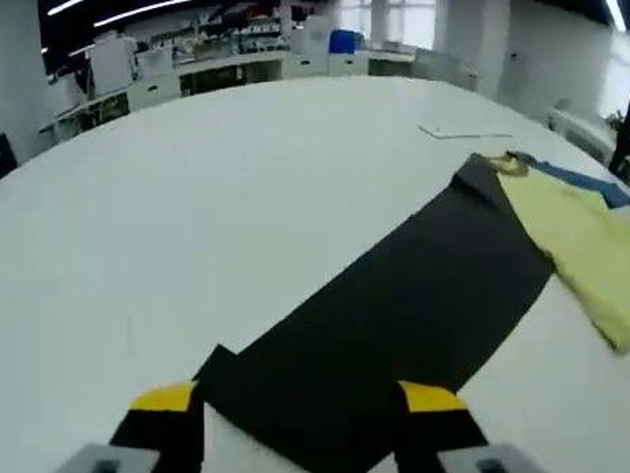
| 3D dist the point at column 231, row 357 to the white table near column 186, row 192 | 20.7 cm |
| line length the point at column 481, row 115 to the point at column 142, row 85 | 199.7 cm |
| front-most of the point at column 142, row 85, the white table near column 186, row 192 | the white table near column 186, row 192 |
